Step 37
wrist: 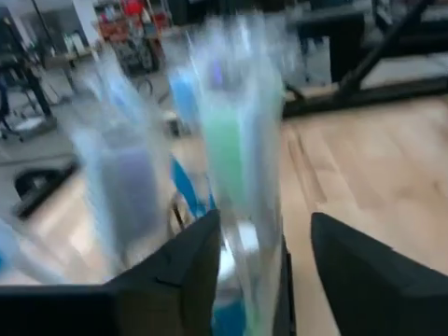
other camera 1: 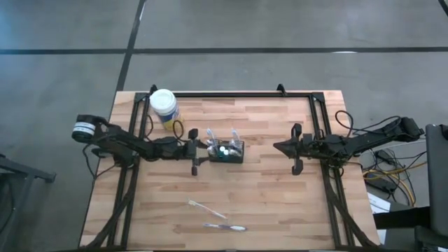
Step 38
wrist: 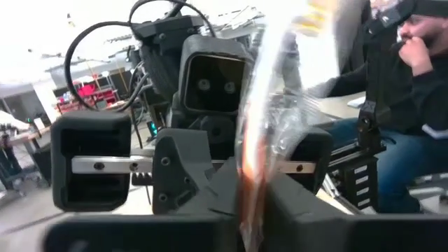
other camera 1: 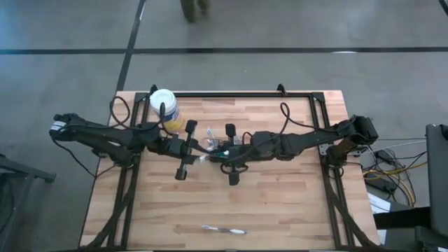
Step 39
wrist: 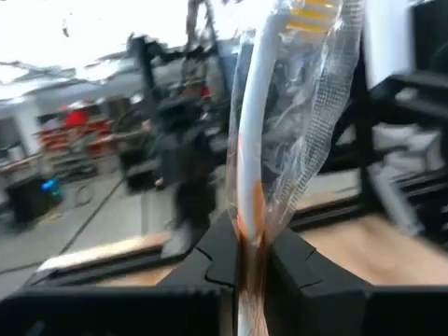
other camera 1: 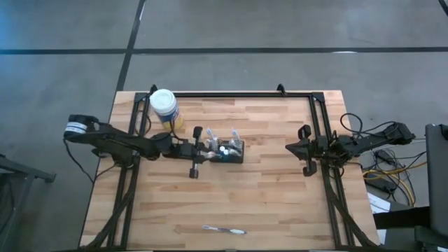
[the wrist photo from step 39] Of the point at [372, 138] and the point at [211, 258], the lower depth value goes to the point at [211, 258].
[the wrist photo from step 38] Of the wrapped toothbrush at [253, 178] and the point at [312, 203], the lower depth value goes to the point at [312, 203].
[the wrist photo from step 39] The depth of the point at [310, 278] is 6.1 centimetres.
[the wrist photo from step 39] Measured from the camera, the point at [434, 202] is 68.6 centimetres away.
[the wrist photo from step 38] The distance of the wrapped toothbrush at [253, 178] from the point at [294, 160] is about 10.4 centimetres.
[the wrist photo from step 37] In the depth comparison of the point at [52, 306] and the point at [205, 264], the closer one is the point at [52, 306].
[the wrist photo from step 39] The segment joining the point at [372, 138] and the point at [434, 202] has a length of 26.0 centimetres.
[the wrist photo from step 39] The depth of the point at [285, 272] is 6.7 centimetres.
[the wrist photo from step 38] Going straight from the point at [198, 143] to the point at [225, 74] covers 5.6 centimetres.
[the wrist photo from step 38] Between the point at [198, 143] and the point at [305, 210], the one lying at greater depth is the point at [198, 143].
